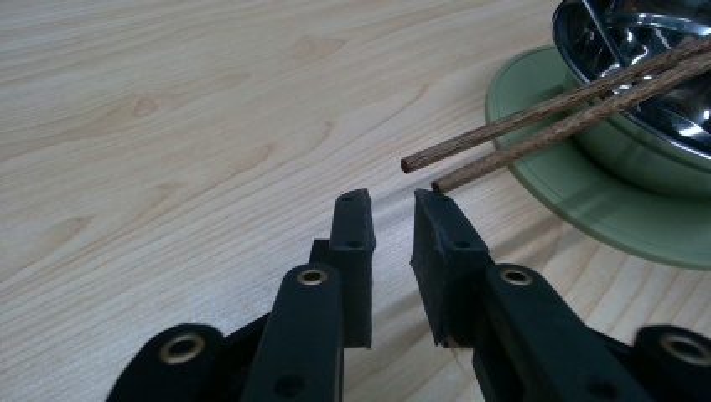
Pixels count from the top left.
Compute the depth of pixel 108,287 in camera coordinates. In centimeters, please.
13.6
Compute the depth of pixel 81,275 in camera coordinates. In centimeters, please.
13.5
Compute the depth of pixel 602,277 in camera coordinates. In centimeters, please.
18.4
Compute the depth of pixel 176,158 in camera coordinates. In centimeters, please.
19.5
Compute the depth of pixel 622,114 in camera coordinates. In centimeters, please.
16.3
Compute the depth of pixel 49,248 in camera coordinates. In centimeters, please.
13.8
How much distance separates the camera from pixel 530,278 (centimeters)?
7.3
Find the distance between pixel 108,287 and pixel 176,158. In centimeters, please.
8.1
